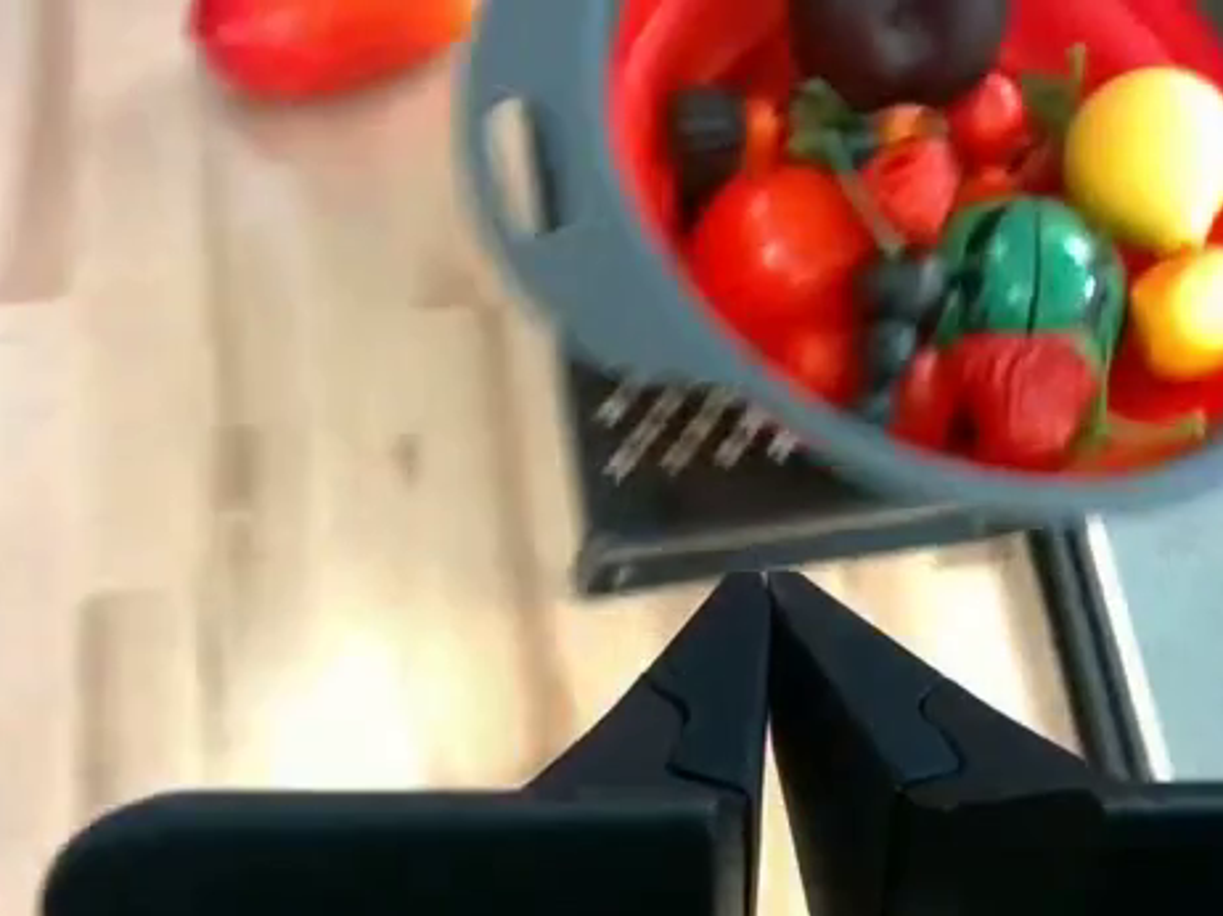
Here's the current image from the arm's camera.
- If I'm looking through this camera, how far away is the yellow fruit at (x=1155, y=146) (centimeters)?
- Estimated at 22.1 centimeters.
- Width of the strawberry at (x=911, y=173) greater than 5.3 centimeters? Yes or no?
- no
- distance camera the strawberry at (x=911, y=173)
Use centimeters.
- I'd say 21.1 centimeters.
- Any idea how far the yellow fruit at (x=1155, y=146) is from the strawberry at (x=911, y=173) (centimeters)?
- That's roughly 6.8 centimeters.
